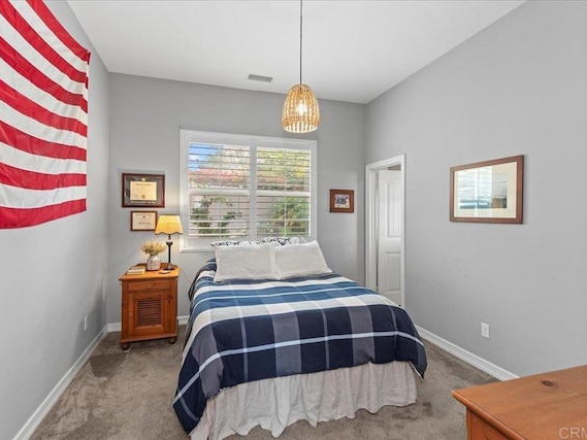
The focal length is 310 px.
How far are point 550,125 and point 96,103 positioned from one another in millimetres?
3957

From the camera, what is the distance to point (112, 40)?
290 cm

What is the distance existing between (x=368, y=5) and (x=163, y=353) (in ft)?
11.7

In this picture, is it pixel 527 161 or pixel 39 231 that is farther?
pixel 527 161

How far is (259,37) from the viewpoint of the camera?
113 inches

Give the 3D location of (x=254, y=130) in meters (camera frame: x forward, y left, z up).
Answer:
(4.08, 0.53, 1.19)

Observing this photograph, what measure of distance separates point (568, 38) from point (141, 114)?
3.98 meters

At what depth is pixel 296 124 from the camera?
8.09ft

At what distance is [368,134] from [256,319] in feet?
11.3

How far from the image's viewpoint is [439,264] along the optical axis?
330cm

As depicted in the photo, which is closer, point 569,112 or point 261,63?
point 569,112

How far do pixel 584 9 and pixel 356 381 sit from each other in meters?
2.90

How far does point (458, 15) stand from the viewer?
8.59ft

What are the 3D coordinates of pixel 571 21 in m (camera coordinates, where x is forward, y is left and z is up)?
(2.19, -1.89, 1.36)

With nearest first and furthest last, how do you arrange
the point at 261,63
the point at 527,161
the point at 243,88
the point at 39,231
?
the point at 39,231
the point at 527,161
the point at 261,63
the point at 243,88

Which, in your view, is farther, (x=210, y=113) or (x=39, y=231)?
(x=210, y=113)

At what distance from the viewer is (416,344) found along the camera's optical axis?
222 cm

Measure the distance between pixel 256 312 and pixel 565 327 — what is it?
215 centimetres

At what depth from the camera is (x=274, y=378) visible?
1.96 m

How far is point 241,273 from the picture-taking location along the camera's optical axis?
2.97m

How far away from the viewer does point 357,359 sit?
2.09 meters

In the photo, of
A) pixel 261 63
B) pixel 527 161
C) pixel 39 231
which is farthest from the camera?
pixel 261 63

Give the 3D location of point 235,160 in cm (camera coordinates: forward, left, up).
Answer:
(402, 76, 78)
